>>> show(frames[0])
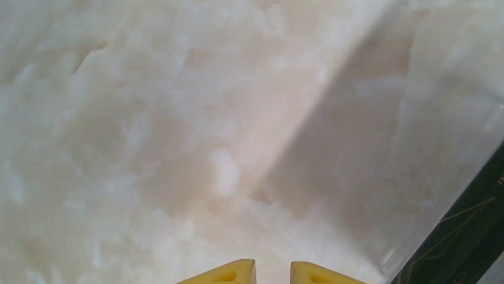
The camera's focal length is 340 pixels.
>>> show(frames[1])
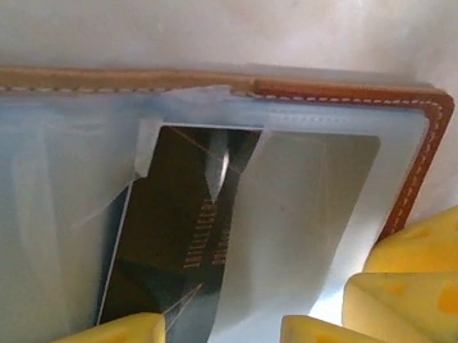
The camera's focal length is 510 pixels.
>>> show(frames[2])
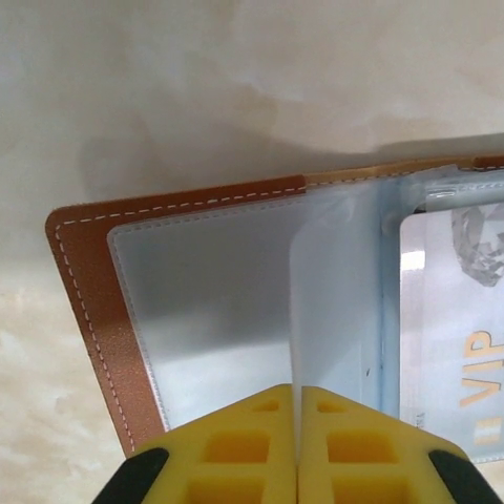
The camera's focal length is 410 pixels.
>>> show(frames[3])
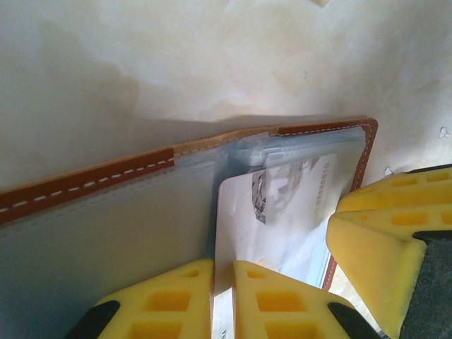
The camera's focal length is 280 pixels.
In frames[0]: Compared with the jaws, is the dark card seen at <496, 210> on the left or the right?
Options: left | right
right
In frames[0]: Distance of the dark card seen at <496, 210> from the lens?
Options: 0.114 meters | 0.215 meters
0.114 meters
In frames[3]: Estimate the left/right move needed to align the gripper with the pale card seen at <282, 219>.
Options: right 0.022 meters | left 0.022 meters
right 0.022 meters
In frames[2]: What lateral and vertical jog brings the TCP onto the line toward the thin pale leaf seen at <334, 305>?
right 0.009 meters / up 0.012 meters
